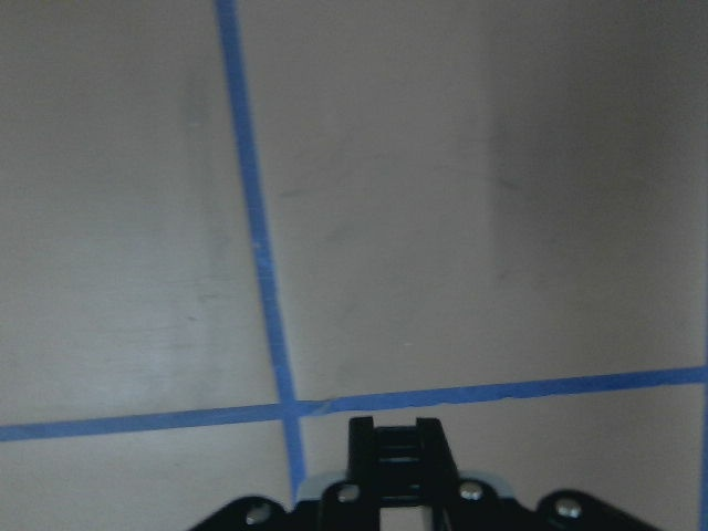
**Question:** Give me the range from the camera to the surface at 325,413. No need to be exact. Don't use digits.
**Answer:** twenty-nine centimetres

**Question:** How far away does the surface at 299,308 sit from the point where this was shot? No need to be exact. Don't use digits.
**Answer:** twenty-eight centimetres

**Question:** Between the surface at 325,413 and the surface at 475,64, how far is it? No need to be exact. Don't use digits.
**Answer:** twenty centimetres

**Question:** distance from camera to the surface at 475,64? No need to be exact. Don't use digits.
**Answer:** twenty-five centimetres

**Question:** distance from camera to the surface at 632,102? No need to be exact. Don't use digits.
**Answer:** twenty-six centimetres

